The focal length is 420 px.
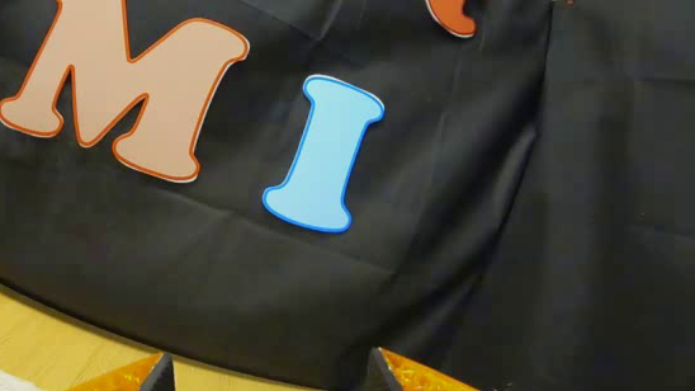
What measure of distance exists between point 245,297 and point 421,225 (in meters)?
0.352

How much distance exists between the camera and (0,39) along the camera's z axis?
366mm

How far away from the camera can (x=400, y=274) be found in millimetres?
746

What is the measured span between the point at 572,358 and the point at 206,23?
93.7 centimetres

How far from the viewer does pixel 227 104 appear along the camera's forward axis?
0.560m

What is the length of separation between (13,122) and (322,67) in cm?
49.2

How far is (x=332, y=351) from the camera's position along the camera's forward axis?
0.713 m

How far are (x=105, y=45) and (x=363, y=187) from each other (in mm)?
483

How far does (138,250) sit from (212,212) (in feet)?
0.429

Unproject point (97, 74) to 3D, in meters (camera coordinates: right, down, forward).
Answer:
(-0.335, -0.190, 0.450)

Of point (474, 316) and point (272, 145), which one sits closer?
point (272, 145)

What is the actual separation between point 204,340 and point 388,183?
0.446 m

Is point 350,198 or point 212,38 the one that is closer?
point 212,38

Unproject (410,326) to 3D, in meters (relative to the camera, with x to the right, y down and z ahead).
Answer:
(0.137, 0.302, 0.785)

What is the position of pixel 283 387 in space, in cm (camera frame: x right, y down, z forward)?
(-10.3, 40.9, 67.2)

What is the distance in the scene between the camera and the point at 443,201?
77.1 cm

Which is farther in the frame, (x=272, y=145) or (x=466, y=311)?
(x=466, y=311)

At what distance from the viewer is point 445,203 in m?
0.774

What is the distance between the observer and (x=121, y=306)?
0.544 meters

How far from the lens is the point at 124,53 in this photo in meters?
0.465

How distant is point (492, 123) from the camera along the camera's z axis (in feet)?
2.713
